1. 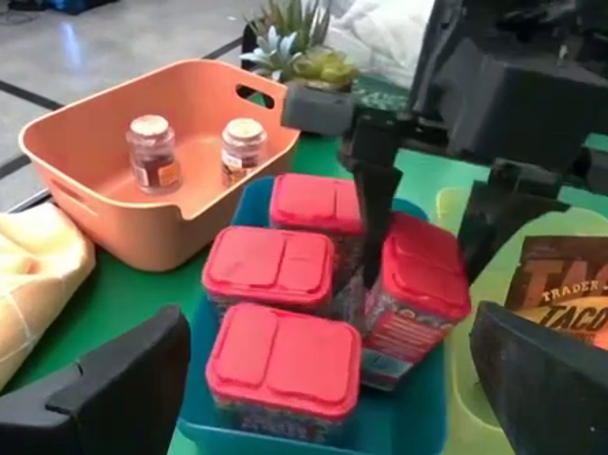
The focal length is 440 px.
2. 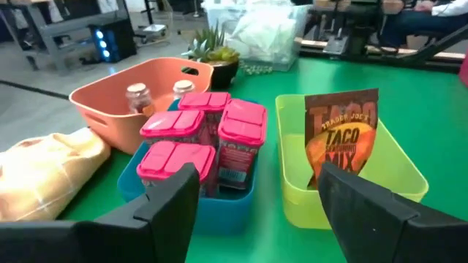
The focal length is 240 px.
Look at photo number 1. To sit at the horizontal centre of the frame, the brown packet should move left.
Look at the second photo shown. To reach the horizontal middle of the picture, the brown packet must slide left.
